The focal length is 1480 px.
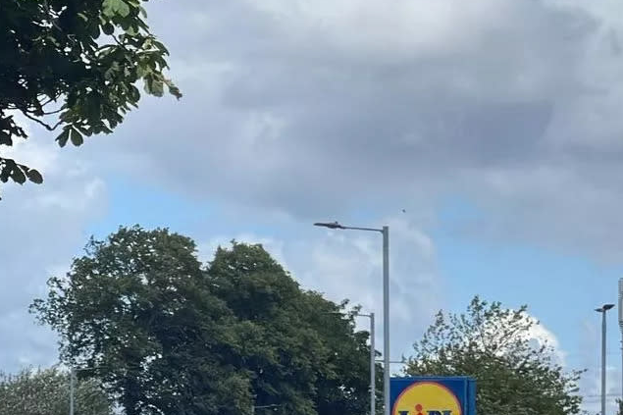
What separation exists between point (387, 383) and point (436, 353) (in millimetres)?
20715

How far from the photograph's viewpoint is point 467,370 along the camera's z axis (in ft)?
187

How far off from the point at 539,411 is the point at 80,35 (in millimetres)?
47701

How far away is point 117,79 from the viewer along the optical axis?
1173cm

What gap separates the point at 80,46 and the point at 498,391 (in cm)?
4639

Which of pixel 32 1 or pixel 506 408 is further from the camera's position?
pixel 506 408

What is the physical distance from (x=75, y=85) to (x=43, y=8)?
882mm

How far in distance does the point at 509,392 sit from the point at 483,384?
1.06 meters

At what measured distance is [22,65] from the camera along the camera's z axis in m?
11.4

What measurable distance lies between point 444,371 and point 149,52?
46.4 meters

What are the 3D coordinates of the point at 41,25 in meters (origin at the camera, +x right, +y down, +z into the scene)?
(-2.07, -1.40, 11.35)

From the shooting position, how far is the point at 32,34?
1125 cm

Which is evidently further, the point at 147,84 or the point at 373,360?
the point at 373,360

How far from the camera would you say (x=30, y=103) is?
12.0m

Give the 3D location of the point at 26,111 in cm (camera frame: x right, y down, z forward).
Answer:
(-233, -79, 1214)

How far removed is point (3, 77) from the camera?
1150 centimetres

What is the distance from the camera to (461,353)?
58.6 metres

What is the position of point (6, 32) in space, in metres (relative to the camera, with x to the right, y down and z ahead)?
(-2.25, -1.29, 10.94)

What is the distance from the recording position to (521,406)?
5649cm

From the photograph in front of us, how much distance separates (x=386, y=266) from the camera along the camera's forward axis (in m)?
40.0

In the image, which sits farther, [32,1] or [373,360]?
[373,360]
